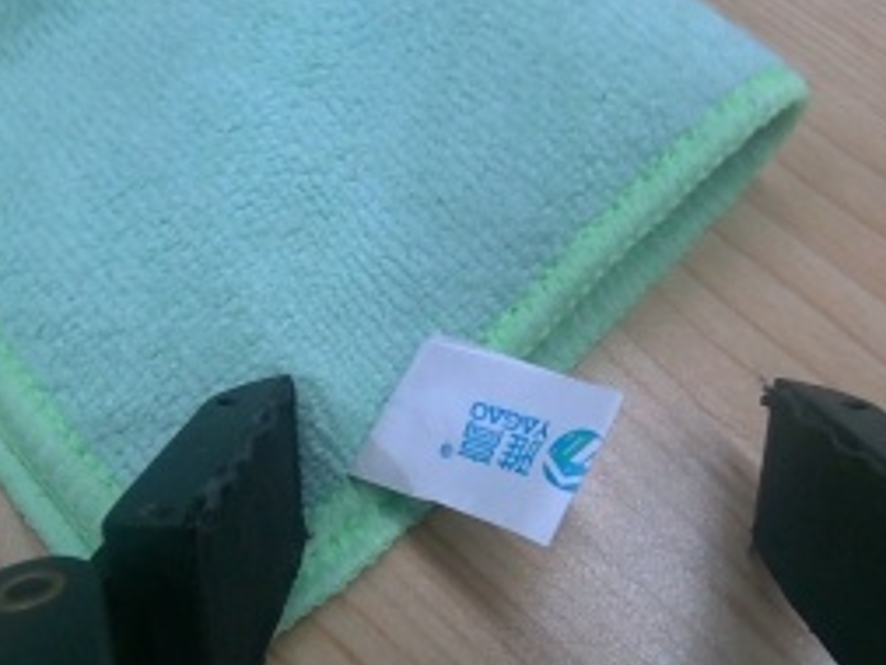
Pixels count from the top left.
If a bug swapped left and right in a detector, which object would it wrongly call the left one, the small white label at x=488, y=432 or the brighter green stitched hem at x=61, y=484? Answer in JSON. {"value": "the small white label"}
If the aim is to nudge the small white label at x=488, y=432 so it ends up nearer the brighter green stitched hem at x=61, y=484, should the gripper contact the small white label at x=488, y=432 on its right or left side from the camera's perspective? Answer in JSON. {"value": "right"}
